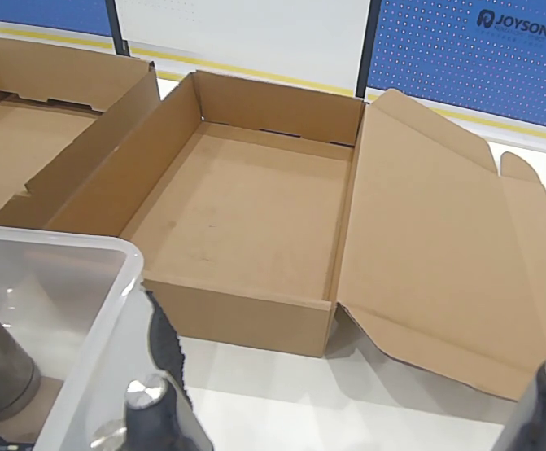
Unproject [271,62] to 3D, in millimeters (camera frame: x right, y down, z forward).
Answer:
(0, -976, 2495)

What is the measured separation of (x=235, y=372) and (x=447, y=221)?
0.240m

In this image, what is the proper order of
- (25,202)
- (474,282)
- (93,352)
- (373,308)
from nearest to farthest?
(93,352)
(373,308)
(474,282)
(25,202)

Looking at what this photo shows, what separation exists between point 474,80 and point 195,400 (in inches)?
96.19

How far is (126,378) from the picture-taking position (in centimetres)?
9.1

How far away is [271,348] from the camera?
301mm

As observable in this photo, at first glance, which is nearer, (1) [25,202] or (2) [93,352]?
(2) [93,352]

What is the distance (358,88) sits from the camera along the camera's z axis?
2.401 meters

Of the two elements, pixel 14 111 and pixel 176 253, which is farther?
pixel 14 111

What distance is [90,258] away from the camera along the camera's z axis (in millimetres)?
259

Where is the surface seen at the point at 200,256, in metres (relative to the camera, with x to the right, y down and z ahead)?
(-0.065, 0.028, 0.378)

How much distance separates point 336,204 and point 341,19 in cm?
210.5

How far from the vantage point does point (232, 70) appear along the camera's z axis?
2600 millimetres

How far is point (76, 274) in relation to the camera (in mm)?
270

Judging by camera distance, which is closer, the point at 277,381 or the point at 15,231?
the point at 15,231

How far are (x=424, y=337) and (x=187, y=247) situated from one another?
233mm

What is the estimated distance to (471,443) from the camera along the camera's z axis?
0.244 meters

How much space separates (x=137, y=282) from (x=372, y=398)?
180 mm

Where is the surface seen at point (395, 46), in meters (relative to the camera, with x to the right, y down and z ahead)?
(0.685, -1.008, 2.196)

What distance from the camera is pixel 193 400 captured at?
0.279 m

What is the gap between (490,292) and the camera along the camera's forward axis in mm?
315

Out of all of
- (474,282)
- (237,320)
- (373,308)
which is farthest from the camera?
(474,282)

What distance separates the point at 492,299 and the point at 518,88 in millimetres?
2329
